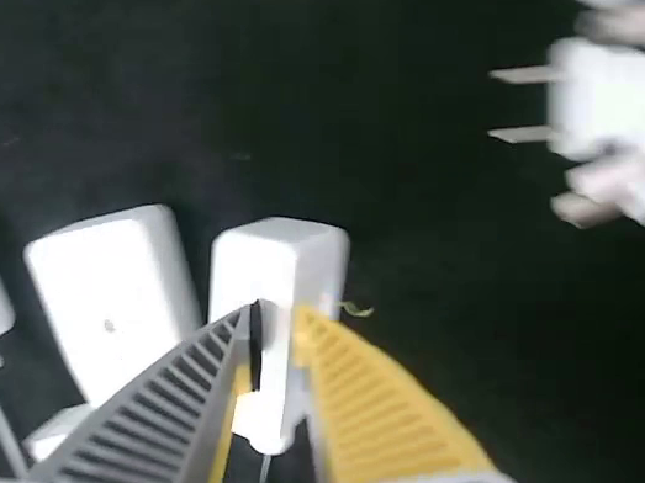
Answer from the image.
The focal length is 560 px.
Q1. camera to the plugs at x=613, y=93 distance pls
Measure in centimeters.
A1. About 11.2 cm.

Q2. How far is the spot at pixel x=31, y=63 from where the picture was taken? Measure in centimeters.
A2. About 11.2 cm.

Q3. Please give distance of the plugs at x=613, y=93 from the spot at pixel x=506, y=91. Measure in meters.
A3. About 0.020 m.

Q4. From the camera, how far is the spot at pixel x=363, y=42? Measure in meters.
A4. About 0.109 m.

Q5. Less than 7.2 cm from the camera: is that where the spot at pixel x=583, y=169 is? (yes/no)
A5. No.

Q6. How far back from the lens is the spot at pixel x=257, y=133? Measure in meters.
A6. About 0.115 m.

